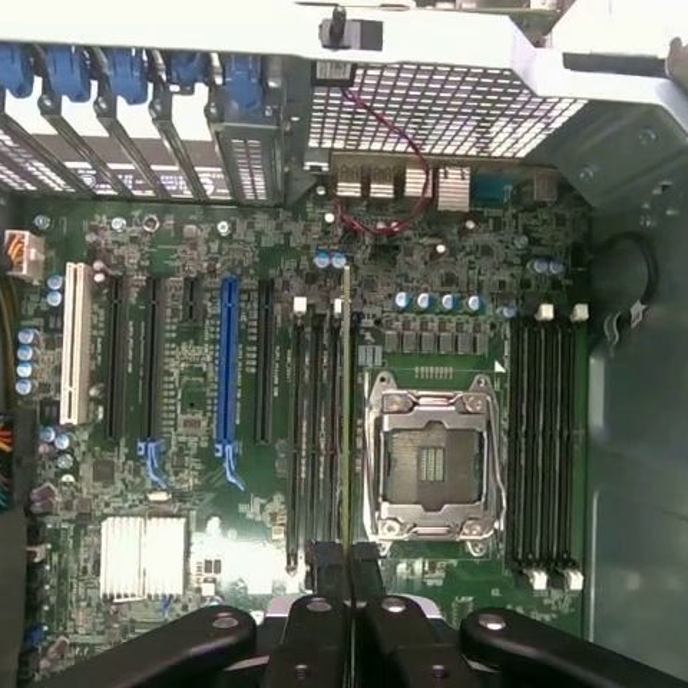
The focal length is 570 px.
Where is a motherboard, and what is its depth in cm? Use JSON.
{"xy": [252, 383], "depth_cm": 31.4}
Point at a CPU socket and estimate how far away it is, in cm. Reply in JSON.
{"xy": [430, 457], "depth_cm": 31.7}
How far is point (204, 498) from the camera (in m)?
0.311
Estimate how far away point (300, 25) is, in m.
0.170
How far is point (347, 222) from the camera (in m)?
0.317
